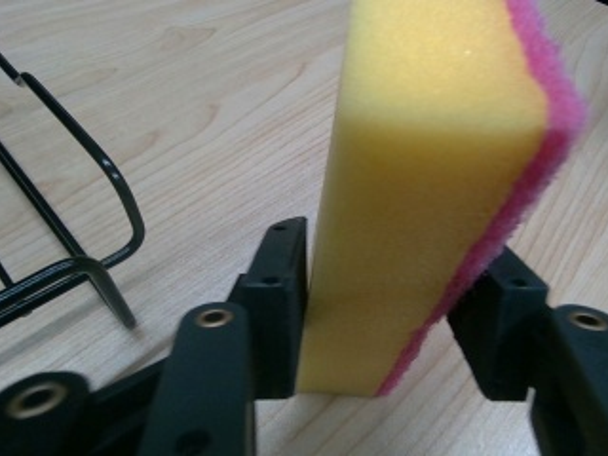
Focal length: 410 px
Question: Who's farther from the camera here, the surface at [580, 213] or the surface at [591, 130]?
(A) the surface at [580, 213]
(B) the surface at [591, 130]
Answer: B

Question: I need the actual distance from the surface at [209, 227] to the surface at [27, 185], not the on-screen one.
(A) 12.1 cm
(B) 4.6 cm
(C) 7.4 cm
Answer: C

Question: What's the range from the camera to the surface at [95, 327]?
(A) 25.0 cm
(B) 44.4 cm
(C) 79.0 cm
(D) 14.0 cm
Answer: D

